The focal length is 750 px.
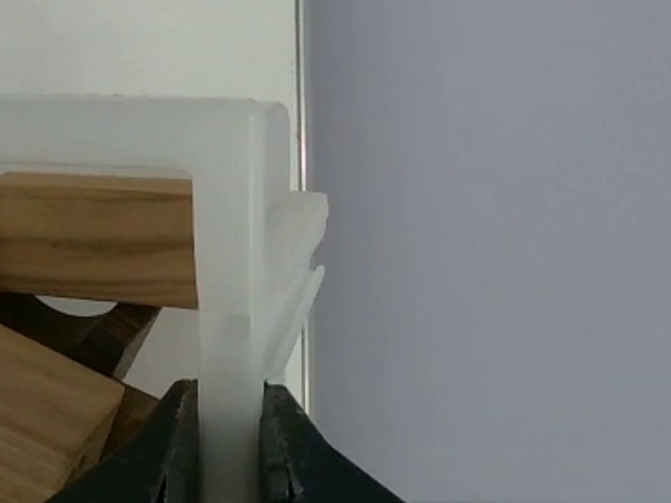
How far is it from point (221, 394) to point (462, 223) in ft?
0.98

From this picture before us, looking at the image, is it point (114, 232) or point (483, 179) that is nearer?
point (114, 232)

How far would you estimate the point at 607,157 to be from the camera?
1.213 feet

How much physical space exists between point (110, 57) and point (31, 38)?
35 mm

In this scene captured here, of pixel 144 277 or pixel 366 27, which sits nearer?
pixel 144 277

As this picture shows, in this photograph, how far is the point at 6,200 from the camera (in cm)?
16.5

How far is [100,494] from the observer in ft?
0.28

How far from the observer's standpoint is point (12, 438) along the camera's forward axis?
135mm

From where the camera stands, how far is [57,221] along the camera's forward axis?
162mm

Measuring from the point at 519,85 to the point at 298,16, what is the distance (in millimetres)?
114

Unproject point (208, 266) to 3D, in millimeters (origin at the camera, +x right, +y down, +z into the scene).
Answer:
(-21, 3, 123)

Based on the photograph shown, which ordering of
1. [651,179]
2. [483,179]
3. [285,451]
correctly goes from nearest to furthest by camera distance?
[285,451] → [651,179] → [483,179]

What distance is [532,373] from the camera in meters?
0.40

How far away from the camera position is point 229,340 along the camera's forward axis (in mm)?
124

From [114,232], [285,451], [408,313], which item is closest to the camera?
[285,451]

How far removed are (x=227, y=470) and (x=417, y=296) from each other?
0.31 m

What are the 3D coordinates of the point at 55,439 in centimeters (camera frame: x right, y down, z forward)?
(-5.4, 3.6, 13.5)

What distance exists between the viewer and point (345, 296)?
1.478 ft

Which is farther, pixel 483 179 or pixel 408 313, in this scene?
pixel 408 313

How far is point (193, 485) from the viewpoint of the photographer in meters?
0.12

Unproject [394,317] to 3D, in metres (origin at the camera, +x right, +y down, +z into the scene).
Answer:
(0.033, 0.038, 0.436)

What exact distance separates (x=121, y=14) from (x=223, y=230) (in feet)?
0.61

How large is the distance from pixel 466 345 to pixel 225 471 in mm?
306
